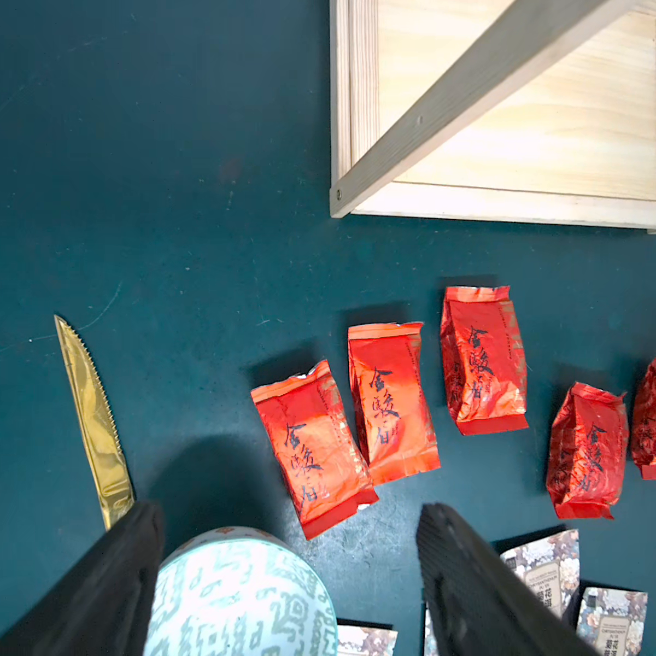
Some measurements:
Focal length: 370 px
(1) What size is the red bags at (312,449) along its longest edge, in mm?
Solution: It measures roughly 93 mm.
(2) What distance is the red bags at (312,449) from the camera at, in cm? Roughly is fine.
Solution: 23 cm, roughly.
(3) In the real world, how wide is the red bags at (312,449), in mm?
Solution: It's about 48 mm across.
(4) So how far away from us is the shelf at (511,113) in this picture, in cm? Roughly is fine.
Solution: Estimated at 27 cm.
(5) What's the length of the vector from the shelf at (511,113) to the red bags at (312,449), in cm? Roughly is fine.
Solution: About 27 cm, straight-line.
